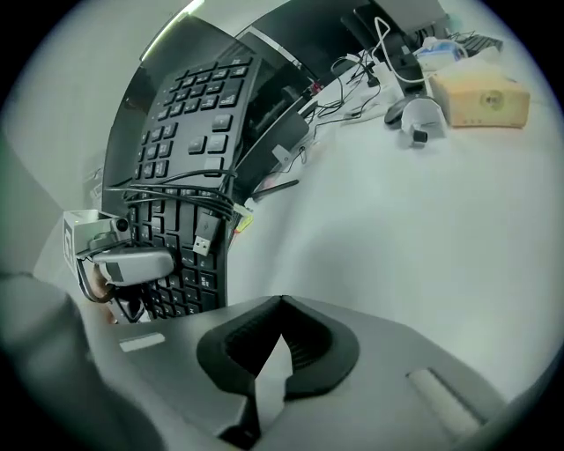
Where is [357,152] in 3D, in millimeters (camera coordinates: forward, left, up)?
(189, -126, 127)

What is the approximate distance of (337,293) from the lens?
0.408 ft

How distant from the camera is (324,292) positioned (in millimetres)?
135

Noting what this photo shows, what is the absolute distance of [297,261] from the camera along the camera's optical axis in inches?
7.41

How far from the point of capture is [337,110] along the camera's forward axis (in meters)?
0.321

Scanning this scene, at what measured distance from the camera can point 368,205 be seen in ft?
0.464

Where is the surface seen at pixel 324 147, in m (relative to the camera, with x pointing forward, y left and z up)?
(0.271, -0.098, 0.186)

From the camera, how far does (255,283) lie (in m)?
0.237

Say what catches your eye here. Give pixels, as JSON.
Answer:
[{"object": "black keyboard", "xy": [190, 114]}]

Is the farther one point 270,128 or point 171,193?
point 270,128

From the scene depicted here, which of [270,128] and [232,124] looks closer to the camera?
[232,124]

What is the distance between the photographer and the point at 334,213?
176 millimetres

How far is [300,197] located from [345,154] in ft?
0.380

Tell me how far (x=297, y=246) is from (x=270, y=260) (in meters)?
0.062

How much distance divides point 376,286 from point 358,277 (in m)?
0.020

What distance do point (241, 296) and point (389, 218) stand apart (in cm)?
27.9

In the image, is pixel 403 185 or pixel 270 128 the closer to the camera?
pixel 403 185

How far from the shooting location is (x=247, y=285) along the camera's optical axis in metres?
0.252
